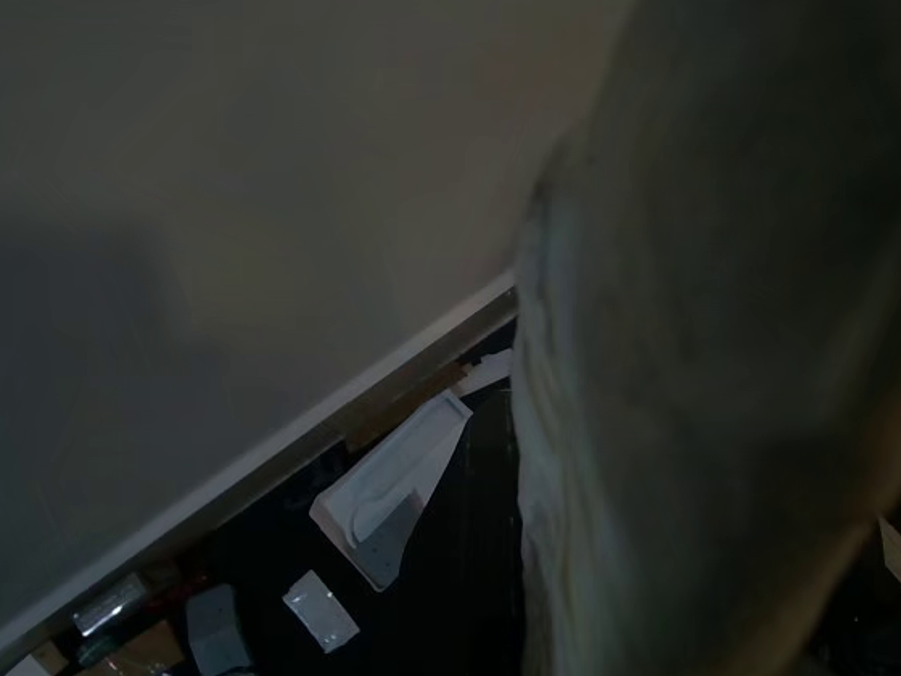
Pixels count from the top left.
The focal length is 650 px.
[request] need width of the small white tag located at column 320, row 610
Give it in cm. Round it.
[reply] 4
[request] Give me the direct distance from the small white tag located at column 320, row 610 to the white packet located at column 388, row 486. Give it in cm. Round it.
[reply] 13
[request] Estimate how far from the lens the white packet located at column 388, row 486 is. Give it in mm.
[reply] 619
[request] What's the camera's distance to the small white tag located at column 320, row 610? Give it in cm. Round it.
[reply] 59
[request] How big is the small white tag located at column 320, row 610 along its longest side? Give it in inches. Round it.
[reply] 3
